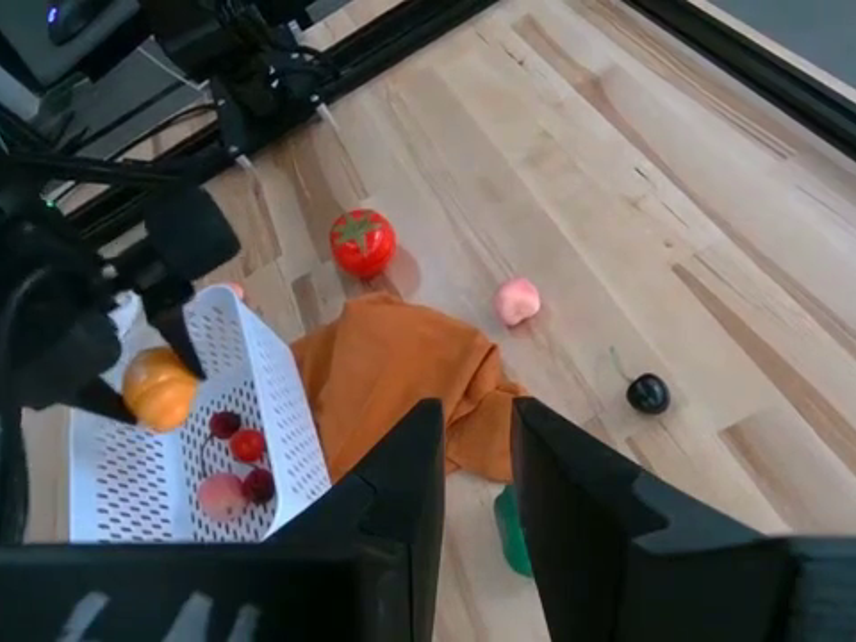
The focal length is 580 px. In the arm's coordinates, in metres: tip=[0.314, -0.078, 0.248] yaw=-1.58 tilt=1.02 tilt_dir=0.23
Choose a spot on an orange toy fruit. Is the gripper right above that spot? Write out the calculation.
Orange toy fruit: pixel (161, 384)
Where the gripper would land: (628, 615)
Offset right in the image ≈ -0.234 m
Offset up in the image ≈ 0.120 m
Image right, in the arm's axes = (cos(yaw), sin(yaw)) = (cos(-1.58), sin(-1.58)) = (-0.009, -1.000)
Image up, in the arm's axes = (-sin(yaw), cos(yaw)) = (1.000, -0.009)
Move = offset right × image right + offset up × image up = -0.234 × (-0.009, -1.000) + 0.120 × (1.000, -0.009) = (0.122, 0.233) m
Goal = tip + move = (0.314, -0.078) + (0.122, 0.233) = (0.436, 0.155) m
Distance to move = √(0.122² + 0.233²) = 0.263 m
Lined up (within 0.02 m)? 0.263 ≥ 0.02, so no
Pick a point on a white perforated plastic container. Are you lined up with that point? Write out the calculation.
White perforated plastic container: pixel (134, 466)
Where the gripper would land: (628, 615)
Offset right in the image ≈ -0.331 m
Offset up in the image ≈ 0.111 m
Image right, in the arm's axes = (cos(yaw), sin(yaw)) = (cos(-1.58), sin(-1.58)) = (-0.009, -1.000)
Image up, in the arm's axes = (-sin(yaw), cos(yaw)) = (1.000, -0.009)
Move = offset right × image right + offset up × image up = -0.331 × (-0.009, -1.000) + 0.111 × (1.000, -0.009) = (0.114, 0.330) m
Goal = tip + move = (0.314, -0.078) + (0.114, 0.330) = (0.428, 0.252) m
Distance to move = √(0.114² + 0.330²) = 0.349 m
Lined up (within 0.02 m)? 0.349 ≥ 0.02, so no
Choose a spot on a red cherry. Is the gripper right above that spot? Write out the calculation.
Red cherry: pixel (261, 498)
Where the gripper would land: (628, 615)
Offset right in the image ≈ -0.235 m
Offset up in the image ≈ 0.086 m
Image right, in the arm's axes = (cos(yaw), sin(yaw)) = (cos(-1.58), sin(-1.58)) = (-0.009, -1.000)
Image up, in the arm's axes = (-sin(yaw), cos(yaw)) = (1.000, -0.009)
Move = offset right × image right + offset up × image up = -0.235 × (-0.009, -1.000) + 0.086 × (1.000, -0.009) = (0.088, 0.234) m
Goal = tip + move = (0.314, -0.078) + (0.088, 0.234) = (0.402, 0.156) m
Distance to move = √(0.088² + 0.234²) = 0.250 m
Lined up (within 0.02 m)? 0.250 ≥ 0.02, so no
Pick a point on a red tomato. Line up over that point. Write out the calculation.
Red tomato: pixel (364, 239)
Where the gripper would land: (628, 615)
Offset right in the image ≈ -0.148 m
Offset up in the image ≈ 0.273 m
Image right, in the arm's axes = (cos(yaw), sin(yaw)) = (cos(-1.58), sin(-1.58)) = (-0.009, -1.000)
Image up, in the arm's axes = (-sin(yaw), cos(yaw)) = (1.000, -0.009)
Move = offset right × image right + offset up × image up = -0.148 × (-0.009, -1.000) + 0.273 × (1.000, -0.009) = (0.274, 0.146) m
Goal = tip + move = (0.314, -0.078) + (0.274, 0.146) = (0.588, 0.068) m
Distance to move = √(0.274² + 0.146²) = 0.310 m
Lined up already (within 0.02 m)? 0.310 ≥ 0.02, so no
